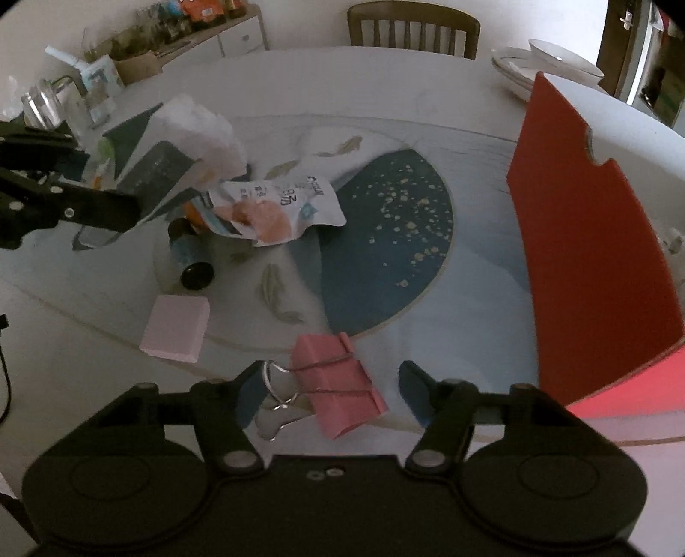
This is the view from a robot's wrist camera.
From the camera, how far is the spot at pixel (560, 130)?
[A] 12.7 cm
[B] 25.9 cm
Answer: [A]
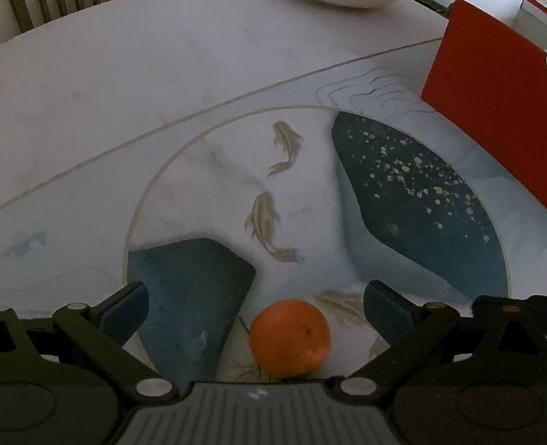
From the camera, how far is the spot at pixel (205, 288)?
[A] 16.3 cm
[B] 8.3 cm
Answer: [A]
